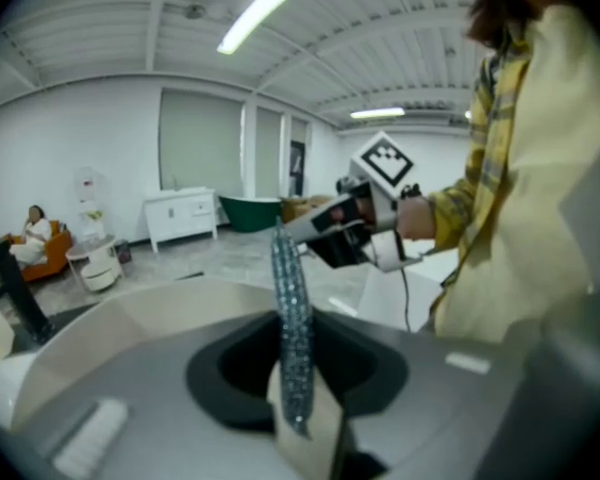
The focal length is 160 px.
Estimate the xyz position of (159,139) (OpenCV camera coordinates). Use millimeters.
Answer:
(-2212, -1565, 1724)

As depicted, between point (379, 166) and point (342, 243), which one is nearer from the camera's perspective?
point (379, 166)

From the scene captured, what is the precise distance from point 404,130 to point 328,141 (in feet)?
7.153

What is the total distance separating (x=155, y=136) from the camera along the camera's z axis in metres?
1.654

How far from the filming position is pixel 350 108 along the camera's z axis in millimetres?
2978

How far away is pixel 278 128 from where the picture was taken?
318.5 centimetres

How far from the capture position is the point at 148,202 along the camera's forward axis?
1564mm

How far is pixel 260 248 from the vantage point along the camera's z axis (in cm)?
224.5

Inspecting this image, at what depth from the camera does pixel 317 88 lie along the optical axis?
252.7cm

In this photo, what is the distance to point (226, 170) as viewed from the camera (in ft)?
9.011

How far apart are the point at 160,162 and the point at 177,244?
53.81 inches

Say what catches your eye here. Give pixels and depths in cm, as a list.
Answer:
- scrubber (292, 312): 9.7 cm

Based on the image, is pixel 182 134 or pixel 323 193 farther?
pixel 323 193

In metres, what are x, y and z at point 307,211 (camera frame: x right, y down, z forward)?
(0.145, -0.516, 2.834)

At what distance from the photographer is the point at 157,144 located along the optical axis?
1.723 meters

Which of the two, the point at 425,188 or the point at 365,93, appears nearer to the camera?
the point at 365,93

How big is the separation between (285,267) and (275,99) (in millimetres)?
4091

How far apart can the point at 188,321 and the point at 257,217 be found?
2.733 metres
